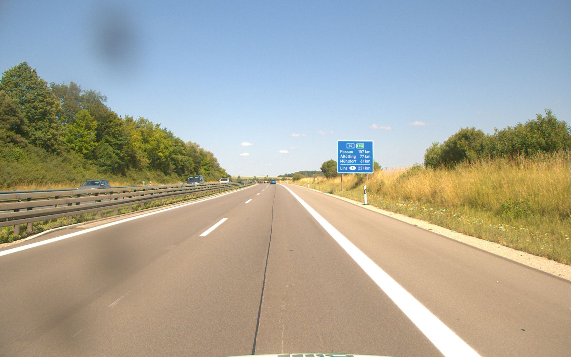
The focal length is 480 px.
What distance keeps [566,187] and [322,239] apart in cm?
735

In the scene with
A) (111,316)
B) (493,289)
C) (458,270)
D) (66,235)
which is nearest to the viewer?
(111,316)

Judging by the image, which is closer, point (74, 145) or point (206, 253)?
point (206, 253)

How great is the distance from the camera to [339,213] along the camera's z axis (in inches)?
793

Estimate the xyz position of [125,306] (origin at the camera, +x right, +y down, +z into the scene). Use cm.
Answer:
(-198, 150, 578)

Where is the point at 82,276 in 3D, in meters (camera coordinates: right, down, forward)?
(-3.23, 1.50, 7.47)

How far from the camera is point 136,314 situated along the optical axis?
548cm

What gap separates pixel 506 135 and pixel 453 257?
55.1ft

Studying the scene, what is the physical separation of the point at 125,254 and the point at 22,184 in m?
42.2

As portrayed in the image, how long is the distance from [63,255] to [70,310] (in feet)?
14.7

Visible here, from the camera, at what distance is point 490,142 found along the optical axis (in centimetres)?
2482

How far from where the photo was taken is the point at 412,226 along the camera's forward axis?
14680 millimetres

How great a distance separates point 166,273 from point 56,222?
903 centimetres

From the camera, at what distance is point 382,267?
822 cm

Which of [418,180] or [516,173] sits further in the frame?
[418,180]

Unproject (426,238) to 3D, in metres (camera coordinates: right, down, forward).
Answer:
(3.44, 1.50, 12.06)

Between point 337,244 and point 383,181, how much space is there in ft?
88.1

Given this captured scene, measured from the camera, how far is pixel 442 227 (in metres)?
15.1

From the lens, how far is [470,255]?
9.42 meters

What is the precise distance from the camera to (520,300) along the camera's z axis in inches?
237

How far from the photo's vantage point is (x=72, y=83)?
72.6 metres

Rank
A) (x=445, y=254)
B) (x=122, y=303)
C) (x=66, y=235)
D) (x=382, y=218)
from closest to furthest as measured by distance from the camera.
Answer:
(x=122, y=303) → (x=445, y=254) → (x=66, y=235) → (x=382, y=218)

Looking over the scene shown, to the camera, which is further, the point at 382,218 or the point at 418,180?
the point at 418,180
